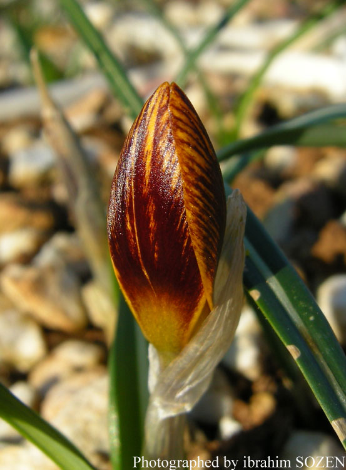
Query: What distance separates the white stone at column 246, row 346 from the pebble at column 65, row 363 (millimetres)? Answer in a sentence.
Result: The distance is about 28 millimetres.
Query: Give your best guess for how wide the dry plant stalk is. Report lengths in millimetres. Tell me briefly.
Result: Around 4 millimetres, I'd say.
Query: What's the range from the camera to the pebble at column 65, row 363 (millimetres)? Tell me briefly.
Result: Maybe 120 millimetres.
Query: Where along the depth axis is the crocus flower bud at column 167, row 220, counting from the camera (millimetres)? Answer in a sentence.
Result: Its depth is about 73 millimetres.
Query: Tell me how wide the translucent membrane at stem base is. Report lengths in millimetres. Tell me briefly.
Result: 8 millimetres
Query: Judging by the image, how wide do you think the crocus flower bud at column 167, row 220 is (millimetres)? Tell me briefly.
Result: The crocus flower bud at column 167, row 220: about 11 millimetres.
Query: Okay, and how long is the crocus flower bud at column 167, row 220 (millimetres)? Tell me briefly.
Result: Around 26 millimetres, longest side.
